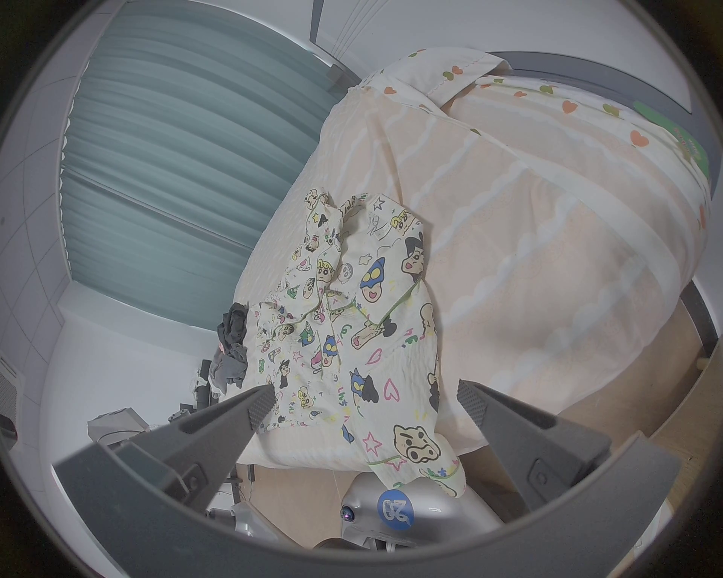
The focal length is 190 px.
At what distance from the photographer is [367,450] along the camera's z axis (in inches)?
7.57

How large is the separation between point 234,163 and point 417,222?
170.4cm

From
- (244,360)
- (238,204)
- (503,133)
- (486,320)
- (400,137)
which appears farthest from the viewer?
(238,204)

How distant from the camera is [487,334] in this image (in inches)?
5.89

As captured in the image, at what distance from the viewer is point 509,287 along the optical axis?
5.65 inches

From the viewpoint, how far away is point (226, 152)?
1124mm

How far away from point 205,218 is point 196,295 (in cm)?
102.1

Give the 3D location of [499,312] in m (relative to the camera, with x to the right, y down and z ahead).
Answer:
(0.119, 0.020, 0.146)

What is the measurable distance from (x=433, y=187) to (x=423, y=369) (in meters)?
0.22

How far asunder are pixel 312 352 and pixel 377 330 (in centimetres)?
16.6

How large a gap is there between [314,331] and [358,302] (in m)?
0.14

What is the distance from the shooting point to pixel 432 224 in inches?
8.80

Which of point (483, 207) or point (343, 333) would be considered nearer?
point (483, 207)

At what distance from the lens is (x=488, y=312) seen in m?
0.15

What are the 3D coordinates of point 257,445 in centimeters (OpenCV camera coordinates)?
(-29.7, 44.9, 42.3)

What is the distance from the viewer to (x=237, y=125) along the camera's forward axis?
101.4 cm

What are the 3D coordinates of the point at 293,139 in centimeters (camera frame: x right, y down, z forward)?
(-51.8, -115.3, 123.3)

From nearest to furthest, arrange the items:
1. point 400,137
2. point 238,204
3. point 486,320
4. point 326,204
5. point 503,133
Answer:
point 486,320 < point 503,133 < point 400,137 < point 326,204 < point 238,204

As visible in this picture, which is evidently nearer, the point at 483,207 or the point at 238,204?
the point at 483,207

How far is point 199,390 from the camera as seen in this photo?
1.84 m

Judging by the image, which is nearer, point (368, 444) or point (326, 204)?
point (368, 444)

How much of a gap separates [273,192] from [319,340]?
1.61m

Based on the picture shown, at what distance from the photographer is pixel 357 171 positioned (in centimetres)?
34.8
